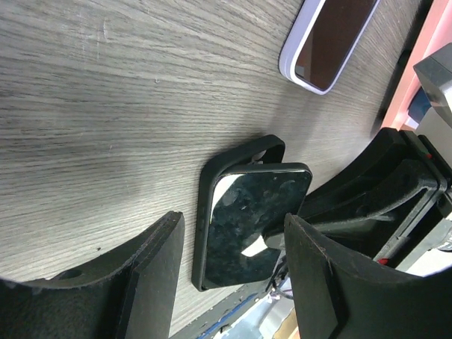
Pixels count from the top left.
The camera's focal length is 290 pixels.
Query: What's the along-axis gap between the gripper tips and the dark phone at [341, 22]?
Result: about 0.122 m
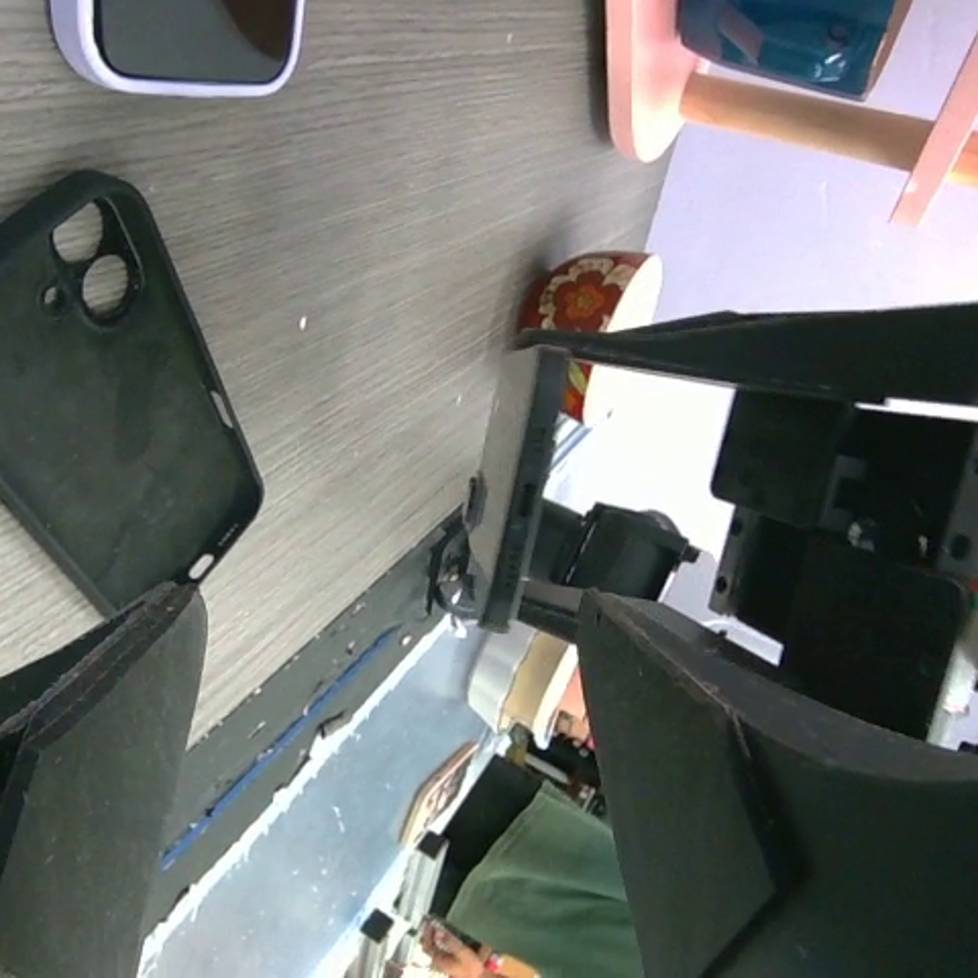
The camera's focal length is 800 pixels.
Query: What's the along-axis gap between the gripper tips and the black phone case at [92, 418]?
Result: about 0.085 m
